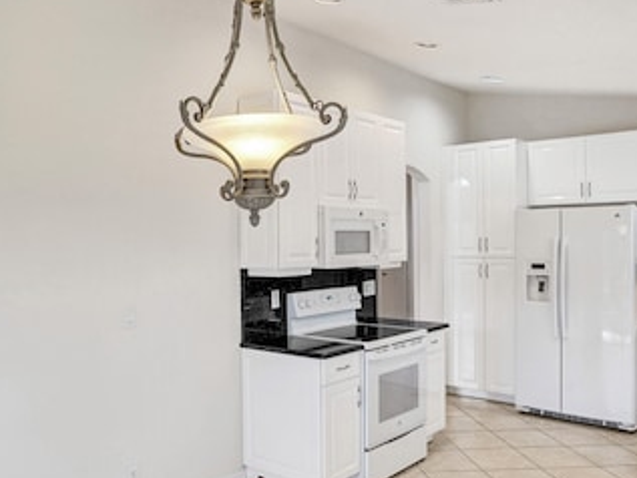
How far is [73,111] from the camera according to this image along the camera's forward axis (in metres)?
3.11

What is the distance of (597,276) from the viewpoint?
17.6 feet

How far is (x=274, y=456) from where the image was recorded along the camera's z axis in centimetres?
392

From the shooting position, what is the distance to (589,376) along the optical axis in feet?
17.8

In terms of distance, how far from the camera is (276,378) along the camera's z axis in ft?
12.8

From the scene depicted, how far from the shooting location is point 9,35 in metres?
2.83

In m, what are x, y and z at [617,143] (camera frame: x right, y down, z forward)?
(2.32, -0.75, 5.76)

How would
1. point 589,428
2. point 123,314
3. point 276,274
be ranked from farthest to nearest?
point 589,428 → point 276,274 → point 123,314

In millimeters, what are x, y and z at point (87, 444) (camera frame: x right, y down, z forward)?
(-1095, 975, 3146)

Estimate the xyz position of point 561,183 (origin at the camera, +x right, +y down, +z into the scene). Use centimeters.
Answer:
(198, -45, 601)

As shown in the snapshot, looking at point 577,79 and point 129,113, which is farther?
point 577,79

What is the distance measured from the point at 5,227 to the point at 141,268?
787mm

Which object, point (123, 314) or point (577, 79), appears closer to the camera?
point (123, 314)

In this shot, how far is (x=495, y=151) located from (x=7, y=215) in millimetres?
4347

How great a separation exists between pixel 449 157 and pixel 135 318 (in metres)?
3.75

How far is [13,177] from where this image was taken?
2842 millimetres

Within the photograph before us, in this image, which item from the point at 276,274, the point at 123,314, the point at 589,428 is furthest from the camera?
the point at 589,428

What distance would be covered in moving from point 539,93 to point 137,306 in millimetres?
4452

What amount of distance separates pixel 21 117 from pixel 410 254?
4082 mm

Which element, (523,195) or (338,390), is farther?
(523,195)

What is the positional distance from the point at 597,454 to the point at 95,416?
338 cm

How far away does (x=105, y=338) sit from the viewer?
3.23 metres

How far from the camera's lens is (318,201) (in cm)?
411
